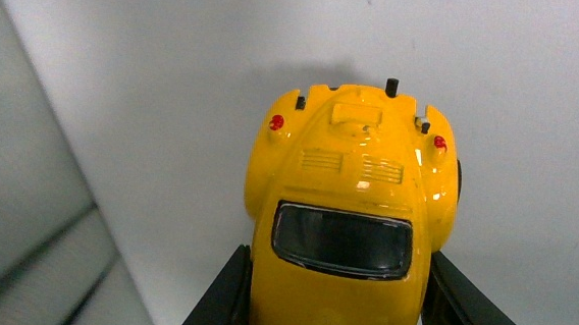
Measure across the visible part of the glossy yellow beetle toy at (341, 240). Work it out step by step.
Real size ≈ 3.9 cm
Opposite edges: (254, 240), (445, 240)
Apparent size = 445 − 254 = 191 px
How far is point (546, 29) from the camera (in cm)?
9.7
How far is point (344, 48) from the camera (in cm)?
11.2
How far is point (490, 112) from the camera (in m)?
0.108
